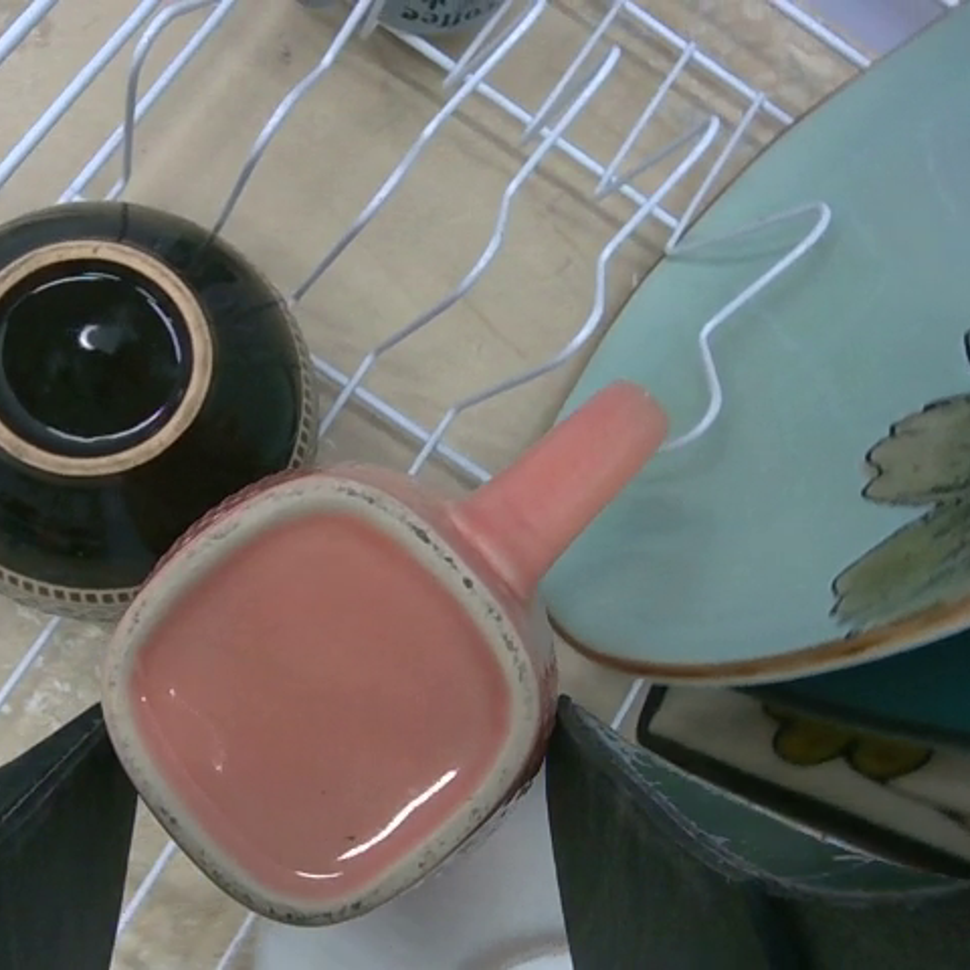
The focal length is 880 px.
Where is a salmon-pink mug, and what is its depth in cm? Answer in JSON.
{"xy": [334, 665], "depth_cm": 11.4}
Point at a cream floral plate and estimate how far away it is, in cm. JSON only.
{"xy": [946, 445], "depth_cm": 16.0}
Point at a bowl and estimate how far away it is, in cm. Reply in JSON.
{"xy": [102, 378], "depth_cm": 19.0}
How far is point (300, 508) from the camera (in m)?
0.112
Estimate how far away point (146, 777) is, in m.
0.113
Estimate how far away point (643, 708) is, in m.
0.265
